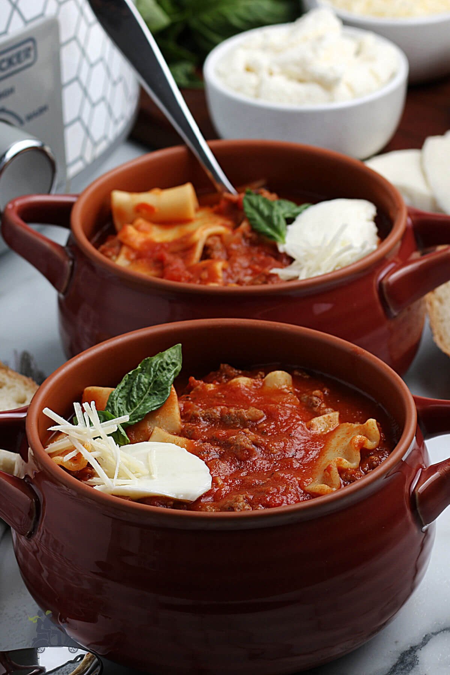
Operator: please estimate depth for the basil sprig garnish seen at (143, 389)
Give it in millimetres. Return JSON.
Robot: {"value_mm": 442}
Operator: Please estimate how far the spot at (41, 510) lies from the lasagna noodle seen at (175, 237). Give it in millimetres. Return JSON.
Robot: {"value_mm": 176}
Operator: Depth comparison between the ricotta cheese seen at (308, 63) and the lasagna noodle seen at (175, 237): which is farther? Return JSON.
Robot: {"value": "ricotta cheese"}
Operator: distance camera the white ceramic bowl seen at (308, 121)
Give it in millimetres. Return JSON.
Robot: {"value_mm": 668}
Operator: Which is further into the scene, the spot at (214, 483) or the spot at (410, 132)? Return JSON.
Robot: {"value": "spot at (410, 132)"}
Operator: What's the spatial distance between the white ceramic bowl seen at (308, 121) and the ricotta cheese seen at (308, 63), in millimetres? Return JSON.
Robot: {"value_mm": 30}
